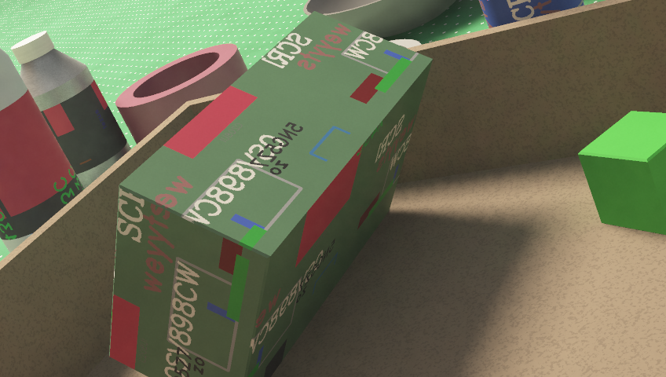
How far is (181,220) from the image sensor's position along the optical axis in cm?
35.8

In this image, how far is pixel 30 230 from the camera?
61.4 centimetres

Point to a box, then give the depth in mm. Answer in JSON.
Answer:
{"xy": [261, 204], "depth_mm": 369}

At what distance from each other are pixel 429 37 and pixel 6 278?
420 millimetres

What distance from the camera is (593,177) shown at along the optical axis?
41.8 cm

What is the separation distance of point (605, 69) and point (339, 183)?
0.493 feet

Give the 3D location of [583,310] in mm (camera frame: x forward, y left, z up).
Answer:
(381, -95, -46)

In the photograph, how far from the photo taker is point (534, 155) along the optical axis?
0.51 metres

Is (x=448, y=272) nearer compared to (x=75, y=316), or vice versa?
(x=448, y=272)

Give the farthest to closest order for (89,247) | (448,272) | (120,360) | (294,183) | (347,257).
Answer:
(89,247) > (347,257) > (448,272) > (120,360) > (294,183)

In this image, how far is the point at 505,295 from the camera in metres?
0.41

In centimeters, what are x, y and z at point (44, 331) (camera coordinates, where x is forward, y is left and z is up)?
(48.3, 13.9, -6.8)

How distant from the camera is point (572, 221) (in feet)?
1.45

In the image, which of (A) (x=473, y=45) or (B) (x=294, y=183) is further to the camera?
(A) (x=473, y=45)

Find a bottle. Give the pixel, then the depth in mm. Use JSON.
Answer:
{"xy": [71, 107], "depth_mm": 768}

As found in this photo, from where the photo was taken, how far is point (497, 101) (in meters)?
0.50

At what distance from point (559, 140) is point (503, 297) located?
11.7 cm

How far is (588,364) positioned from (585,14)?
17.7 centimetres

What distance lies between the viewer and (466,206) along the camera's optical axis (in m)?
0.50
